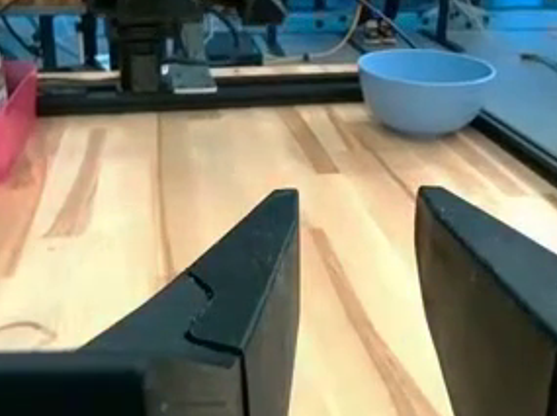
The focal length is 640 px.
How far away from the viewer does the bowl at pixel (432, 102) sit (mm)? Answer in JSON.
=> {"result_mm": 649}
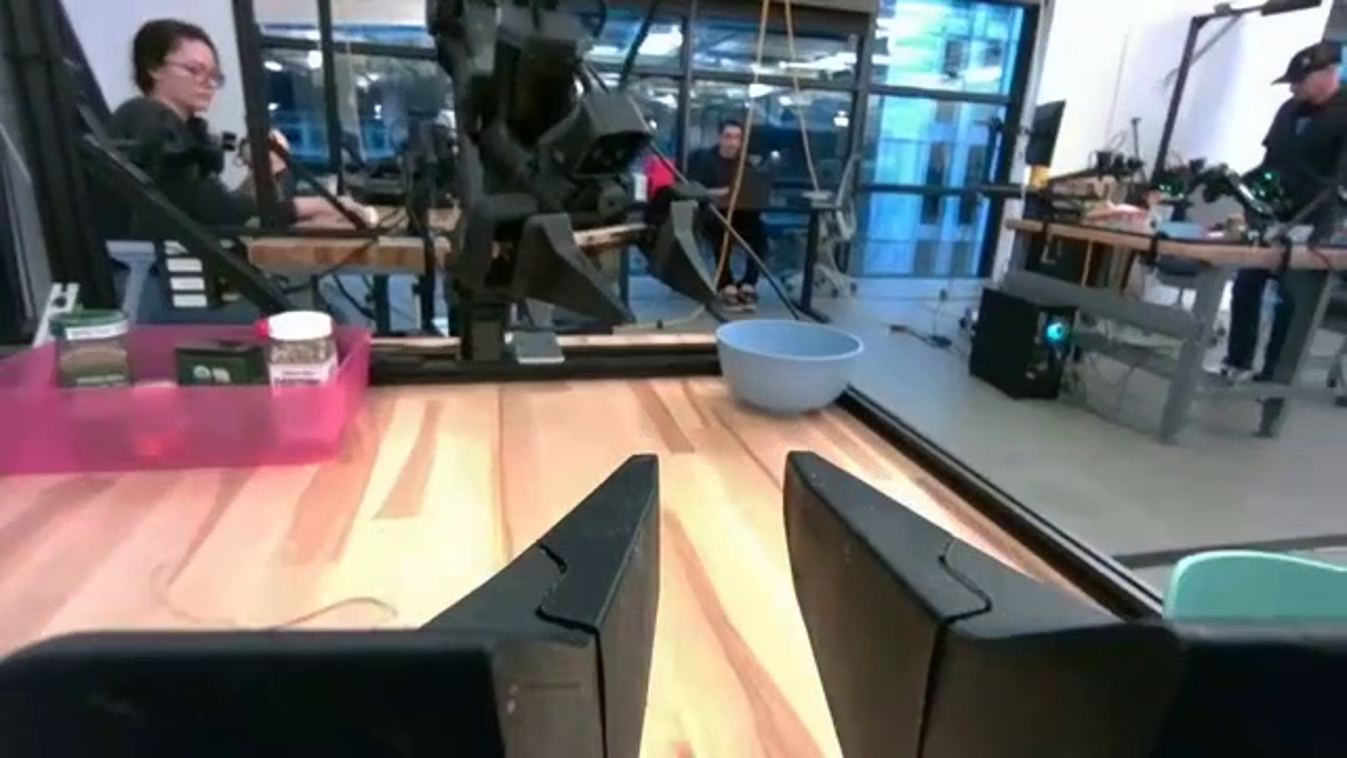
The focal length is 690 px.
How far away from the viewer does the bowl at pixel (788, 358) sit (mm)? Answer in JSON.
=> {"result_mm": 642}
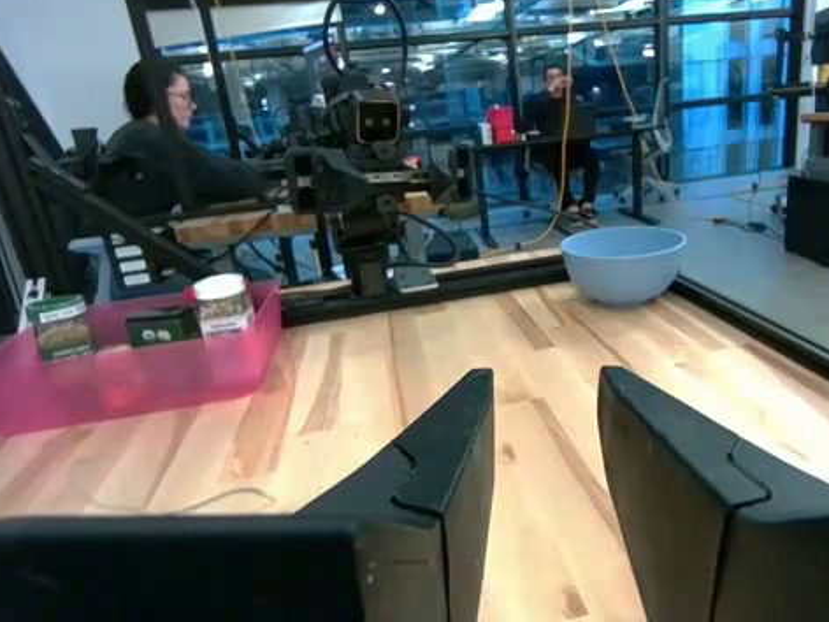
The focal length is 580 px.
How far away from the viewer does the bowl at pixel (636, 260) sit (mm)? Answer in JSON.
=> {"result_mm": 632}
